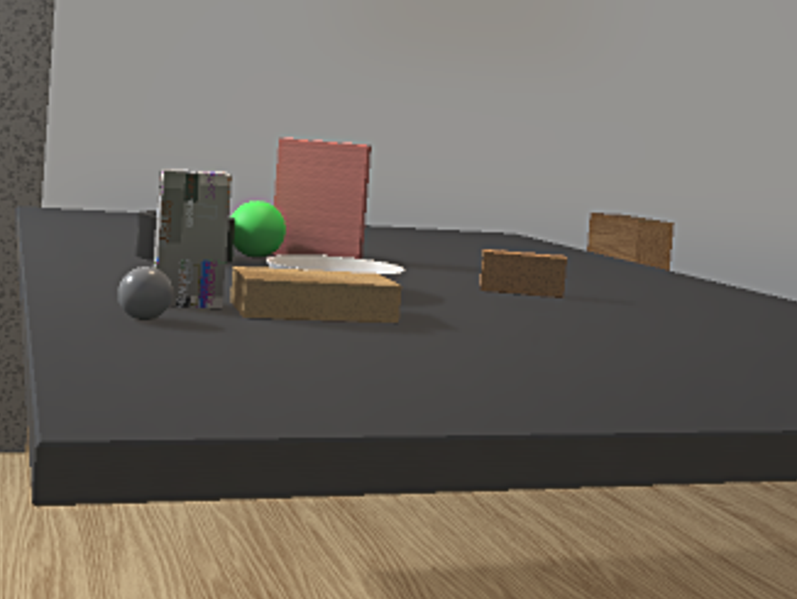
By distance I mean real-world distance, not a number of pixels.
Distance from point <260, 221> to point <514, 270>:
302 millimeters
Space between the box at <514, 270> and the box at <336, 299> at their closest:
208 millimeters
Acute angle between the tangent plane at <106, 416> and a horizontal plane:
0°
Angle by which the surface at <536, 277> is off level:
90°
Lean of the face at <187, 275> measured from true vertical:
0°
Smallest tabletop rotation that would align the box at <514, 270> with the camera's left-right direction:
2°
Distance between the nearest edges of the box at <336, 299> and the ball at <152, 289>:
61 millimeters
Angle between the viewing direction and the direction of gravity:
82°
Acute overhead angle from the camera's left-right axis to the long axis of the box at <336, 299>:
17°
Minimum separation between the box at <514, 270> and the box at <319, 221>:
193 millimeters
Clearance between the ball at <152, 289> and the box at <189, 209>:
41 millimeters
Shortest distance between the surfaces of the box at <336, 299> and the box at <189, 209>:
11 millimeters
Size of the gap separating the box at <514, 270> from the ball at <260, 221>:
247 millimeters
